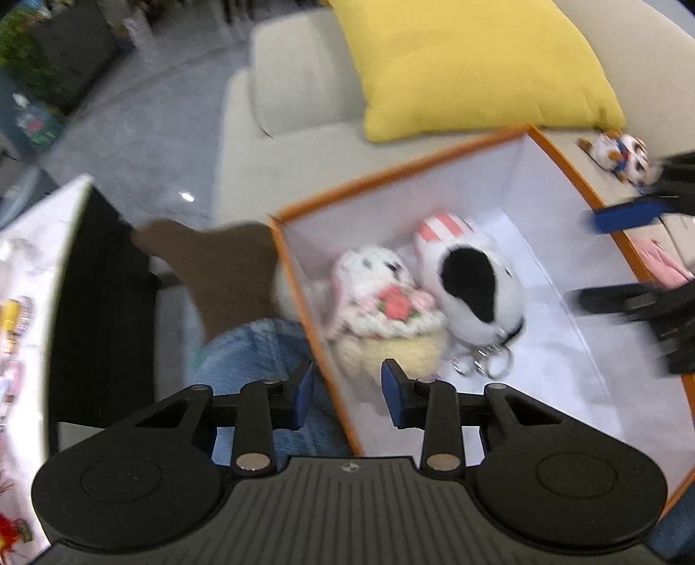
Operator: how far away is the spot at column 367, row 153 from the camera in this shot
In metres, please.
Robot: 0.369 metres.
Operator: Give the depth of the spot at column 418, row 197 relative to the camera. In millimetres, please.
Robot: 222 millimetres.
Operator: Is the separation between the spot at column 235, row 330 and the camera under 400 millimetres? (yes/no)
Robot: Yes.
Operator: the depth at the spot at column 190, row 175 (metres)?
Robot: 0.927 metres.
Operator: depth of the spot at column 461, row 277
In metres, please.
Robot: 0.182 metres.
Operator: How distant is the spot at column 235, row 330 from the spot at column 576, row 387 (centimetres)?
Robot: 29.1 centimetres.
